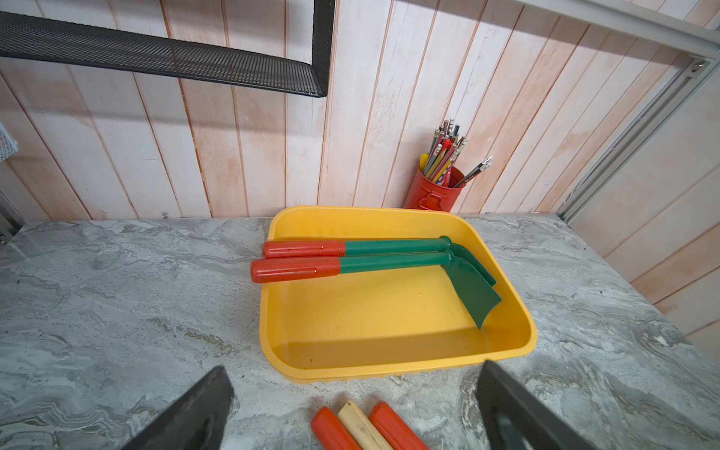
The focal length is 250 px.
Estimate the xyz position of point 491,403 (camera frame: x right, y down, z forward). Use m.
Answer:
(0.046, 0.054, 0.084)

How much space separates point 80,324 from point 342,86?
0.448 meters

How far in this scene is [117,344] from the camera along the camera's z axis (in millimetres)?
293

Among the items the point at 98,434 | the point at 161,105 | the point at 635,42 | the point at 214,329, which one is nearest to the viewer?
the point at 98,434

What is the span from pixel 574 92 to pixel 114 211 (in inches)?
33.49

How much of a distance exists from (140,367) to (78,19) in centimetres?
36.4

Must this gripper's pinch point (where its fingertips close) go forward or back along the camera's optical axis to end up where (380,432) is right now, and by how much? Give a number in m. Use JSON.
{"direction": "forward", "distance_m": 0.171}

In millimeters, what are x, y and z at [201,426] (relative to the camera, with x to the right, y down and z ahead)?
(-46, 56, 77)

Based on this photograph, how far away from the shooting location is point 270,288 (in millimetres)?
313

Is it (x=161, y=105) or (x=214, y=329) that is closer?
(x=214, y=329)

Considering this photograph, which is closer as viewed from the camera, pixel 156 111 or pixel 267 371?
pixel 267 371

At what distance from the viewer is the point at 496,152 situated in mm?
526

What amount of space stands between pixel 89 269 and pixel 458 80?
0.612 meters

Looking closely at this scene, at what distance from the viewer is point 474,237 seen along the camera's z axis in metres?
0.416

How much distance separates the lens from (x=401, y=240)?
42.2 centimetres

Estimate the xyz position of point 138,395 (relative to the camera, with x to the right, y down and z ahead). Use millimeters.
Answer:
(-227, 163, 265)

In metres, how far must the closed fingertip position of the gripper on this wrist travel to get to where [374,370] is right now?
0.187

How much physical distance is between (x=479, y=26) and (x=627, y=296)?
0.563 meters

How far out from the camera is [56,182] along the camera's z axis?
0.380 metres

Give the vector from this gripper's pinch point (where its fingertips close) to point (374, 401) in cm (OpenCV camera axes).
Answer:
(2.5, 14.1, 20.6)

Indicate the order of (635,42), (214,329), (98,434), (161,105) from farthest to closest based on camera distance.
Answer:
1. (635,42)
2. (161,105)
3. (214,329)
4. (98,434)

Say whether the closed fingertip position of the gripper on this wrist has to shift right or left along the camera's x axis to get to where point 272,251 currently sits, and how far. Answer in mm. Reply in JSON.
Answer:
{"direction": "left", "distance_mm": 99}

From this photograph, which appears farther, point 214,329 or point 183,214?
point 183,214

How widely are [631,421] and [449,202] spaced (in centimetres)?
37.4

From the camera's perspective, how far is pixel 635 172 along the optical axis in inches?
22.32

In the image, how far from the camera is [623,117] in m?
0.537

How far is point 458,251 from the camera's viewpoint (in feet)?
1.422
